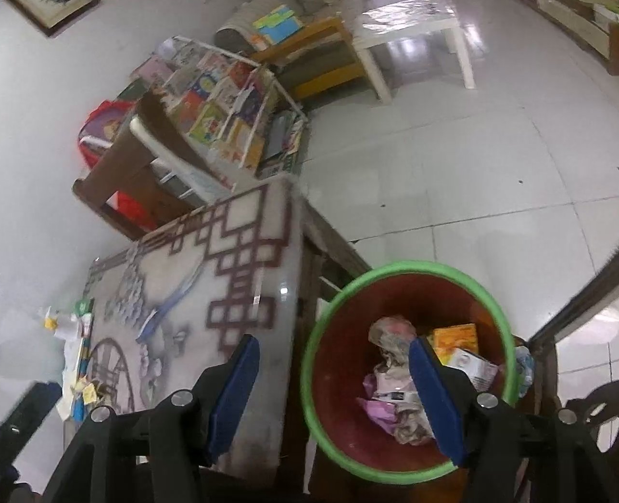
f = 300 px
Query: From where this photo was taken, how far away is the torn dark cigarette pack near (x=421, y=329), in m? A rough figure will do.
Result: Not visible
Query: Locate the tiled floor with one point.
Result: (x=476, y=175)
